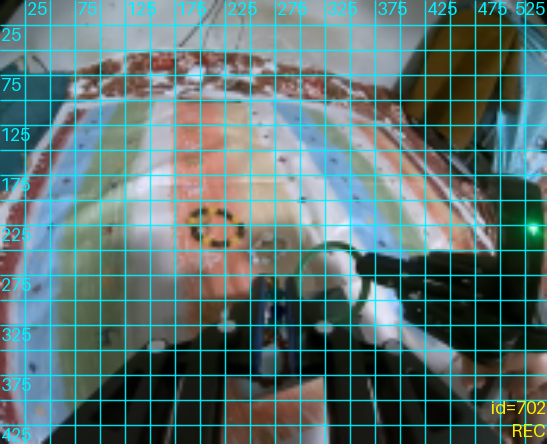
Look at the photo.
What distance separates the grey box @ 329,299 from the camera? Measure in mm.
239 mm.
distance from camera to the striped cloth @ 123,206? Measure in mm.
302 mm.
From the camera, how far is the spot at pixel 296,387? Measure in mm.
210 mm.
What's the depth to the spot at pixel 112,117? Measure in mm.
439 mm.
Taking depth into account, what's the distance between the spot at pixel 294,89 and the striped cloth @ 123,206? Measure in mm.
799 mm.
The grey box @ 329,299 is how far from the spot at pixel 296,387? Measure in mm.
116 mm.
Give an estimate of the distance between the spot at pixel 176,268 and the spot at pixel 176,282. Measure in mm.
21 mm.
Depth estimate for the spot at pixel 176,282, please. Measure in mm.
258 mm.
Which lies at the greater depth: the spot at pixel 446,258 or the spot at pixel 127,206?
The spot at pixel 127,206.
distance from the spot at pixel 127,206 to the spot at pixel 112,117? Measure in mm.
351 mm.
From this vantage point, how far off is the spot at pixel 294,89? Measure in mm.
811 mm.
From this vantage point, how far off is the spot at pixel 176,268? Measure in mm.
271 mm.
